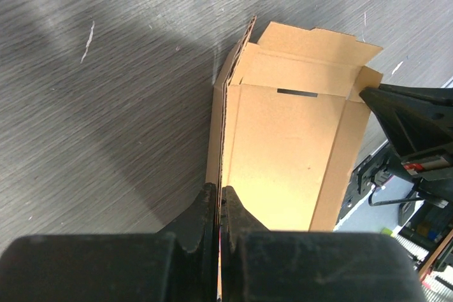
For the cardboard box seen at (291, 111) to line up with the gripper, a person would need to move it in this view to the left.
Camera depth of the cardboard box seen at (291, 111) relative to the small white scratch seen at (90, 37): farther.
To avoid the small white scratch seen at (90, 37), the gripper should sidestep right.
The answer for where the cardboard box seen at (291, 111) is vertically in the image relative to the small white scratch seen at (90, 37) is down.
